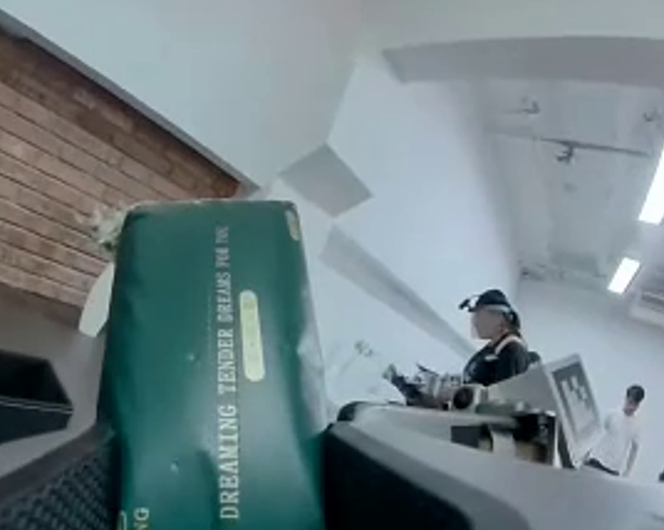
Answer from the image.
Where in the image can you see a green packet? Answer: [214, 385]
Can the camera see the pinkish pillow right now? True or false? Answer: false
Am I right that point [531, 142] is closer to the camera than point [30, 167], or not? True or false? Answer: false
